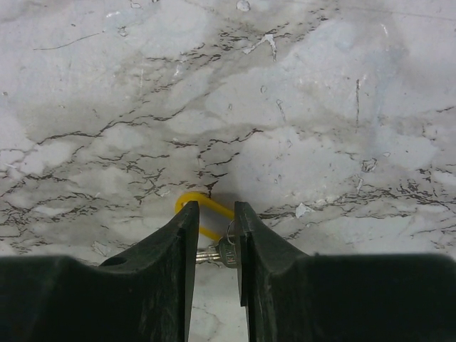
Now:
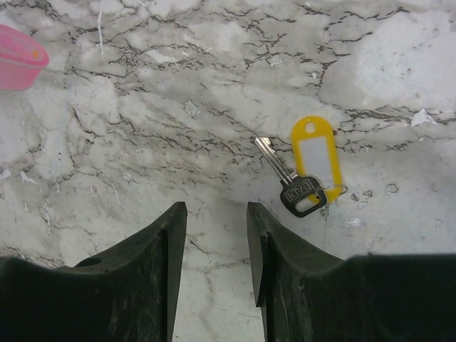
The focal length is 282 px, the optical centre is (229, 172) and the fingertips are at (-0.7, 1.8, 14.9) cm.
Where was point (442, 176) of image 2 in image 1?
[334, 248]
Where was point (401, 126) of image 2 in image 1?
[289, 220]
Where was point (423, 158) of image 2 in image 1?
[314, 239]
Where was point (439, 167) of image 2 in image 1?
[329, 242]
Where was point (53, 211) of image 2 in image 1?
out of view
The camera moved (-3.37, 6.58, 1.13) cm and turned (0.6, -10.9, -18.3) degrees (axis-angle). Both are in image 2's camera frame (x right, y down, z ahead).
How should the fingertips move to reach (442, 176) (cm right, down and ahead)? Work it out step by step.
Match in image 1: (334, 248)
Lens distortion: small
Corrected for the turn = (334, 248) rotated by (-0.6, 10.9, 18.3) degrees = (366, 299)
Disparity in y = 299 − 176 = 123 px
Pixels from centre = 299 − 172 = 127 px
Depth = (focal length × move down − pixels from centre × move ahead) ÷ disparity = (282 × 6.58 − 127 × 1.13) ÷ 123 = (1855.56 − 143.51) ÷ 123 = 1712.05 ÷ 123 = 13.9 cm
Right of the camera ≈ 10.7 cm
Down from the camera ≈ 0.2 cm
Offset = (right, down, depth) − fingertips = (10.7, 0.2, 13.9) − (-0.7, 1.8, 14.9) = (11.4, -1.6, -1.0) cm
Is that point where the fingertips would close? no
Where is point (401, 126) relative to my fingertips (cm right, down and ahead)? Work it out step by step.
Match in image 1: (289, 220)
Lens distortion: small
Corrected for the turn = (289, 220) rotated by (-0.6, 10.9, 18.3) degrees = (327, 252)
Disparity in y = 252 − 126 = 126 px
Pixels from centre = 252 − 172 = 80 px
Depth = (focal length × move down − pixels from centre × move ahead) ÷ disparity = (282 × 6.58 − 80 × 1.13) ÷ 126 = (1855.56 − 90.4) ÷ 126 = 1765.16 ÷ 126 = 14.0 cm
Right of the camera ≈ 8.7 cm
Down from the camera ≈ -2.3 cm
Offset = (right, down, depth) − fingertips = (8.7, -2.3, 14.0) − (-0.7, 1.8, 14.9) = (9.4, -4.1, -0.9) cm
Is that point where the fingertips would close? no
